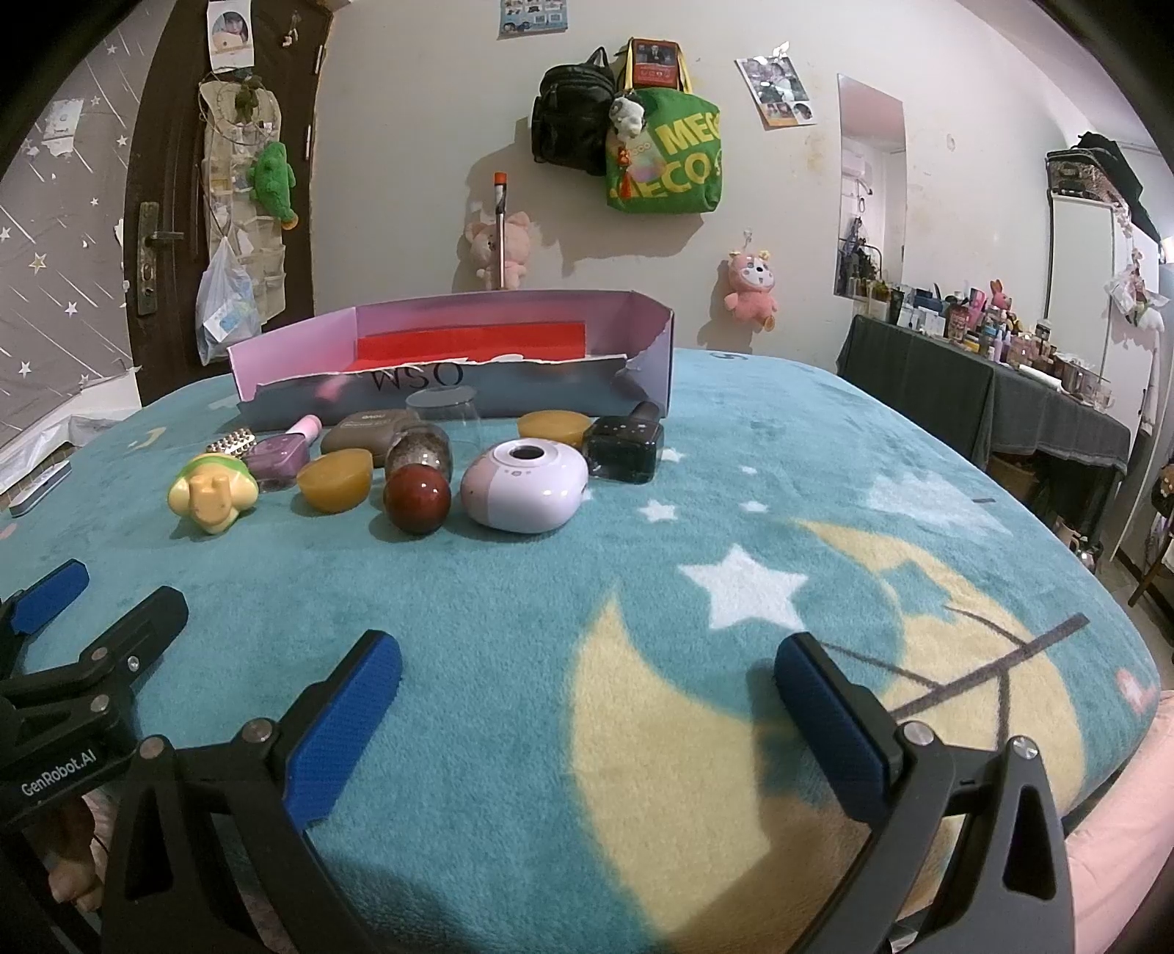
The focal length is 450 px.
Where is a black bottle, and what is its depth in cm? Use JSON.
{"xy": [621, 448], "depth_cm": 19.8}
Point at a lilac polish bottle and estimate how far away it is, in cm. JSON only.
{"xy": [275, 459], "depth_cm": 19.0}
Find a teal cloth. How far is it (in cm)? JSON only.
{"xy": [523, 803], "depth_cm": 7.9}
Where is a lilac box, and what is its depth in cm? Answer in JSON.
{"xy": [633, 369], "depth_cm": 25.5}
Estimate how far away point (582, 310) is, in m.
0.44
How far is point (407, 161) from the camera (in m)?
1.00
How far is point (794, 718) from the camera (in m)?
0.10
